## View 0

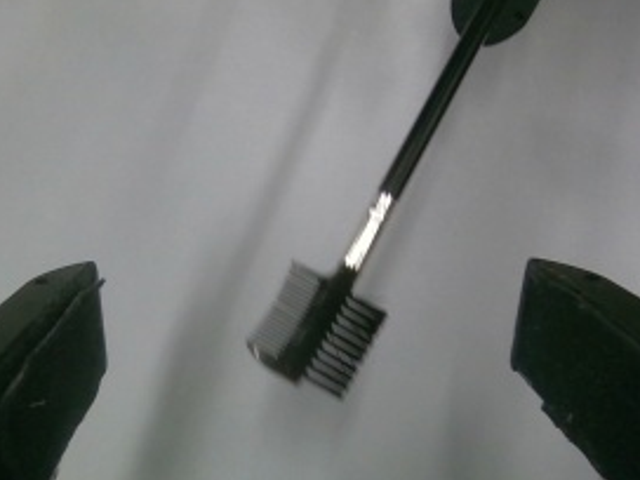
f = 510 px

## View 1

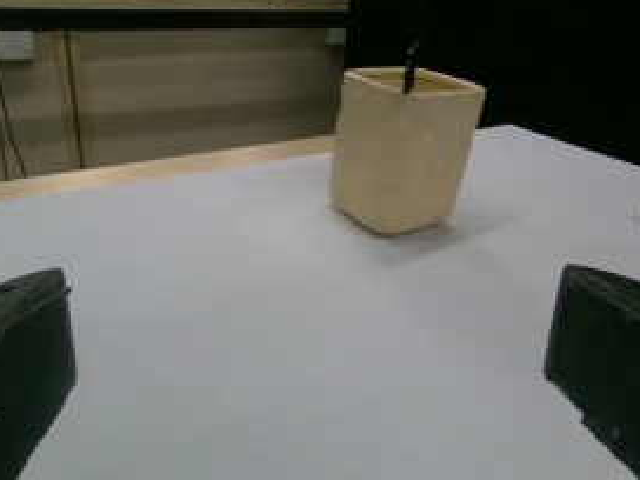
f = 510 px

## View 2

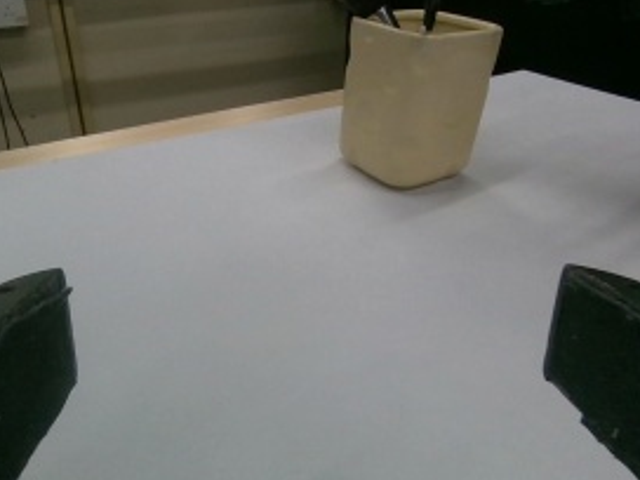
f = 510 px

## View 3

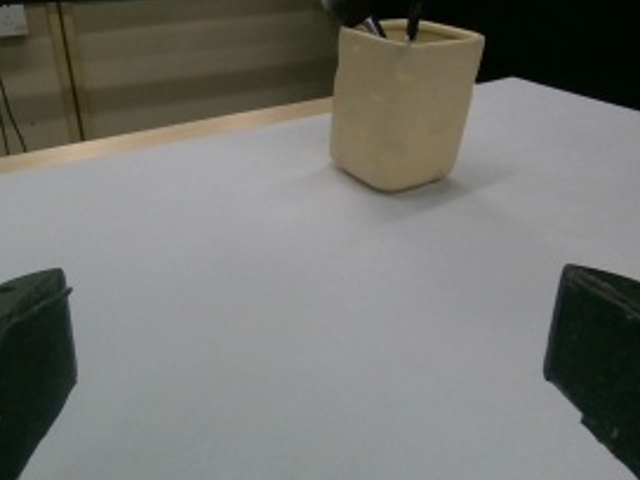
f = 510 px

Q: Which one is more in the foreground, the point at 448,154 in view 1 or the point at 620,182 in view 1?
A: the point at 448,154 in view 1
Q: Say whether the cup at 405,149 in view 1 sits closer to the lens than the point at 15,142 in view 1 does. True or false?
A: true
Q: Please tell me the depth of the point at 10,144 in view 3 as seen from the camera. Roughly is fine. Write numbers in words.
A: one hundred thirty-two centimetres
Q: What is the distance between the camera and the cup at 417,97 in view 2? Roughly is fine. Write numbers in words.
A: thirty-four centimetres
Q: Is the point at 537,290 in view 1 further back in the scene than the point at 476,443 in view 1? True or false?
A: true
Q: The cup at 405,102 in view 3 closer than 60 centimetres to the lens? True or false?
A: true
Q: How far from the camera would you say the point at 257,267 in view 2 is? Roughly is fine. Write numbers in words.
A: twenty-nine centimetres
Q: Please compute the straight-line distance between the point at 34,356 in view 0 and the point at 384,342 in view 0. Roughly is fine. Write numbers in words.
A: twelve centimetres
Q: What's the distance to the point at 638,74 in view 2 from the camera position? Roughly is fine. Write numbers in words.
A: ninety-nine centimetres
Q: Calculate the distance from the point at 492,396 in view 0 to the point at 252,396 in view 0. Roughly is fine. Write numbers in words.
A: eight centimetres
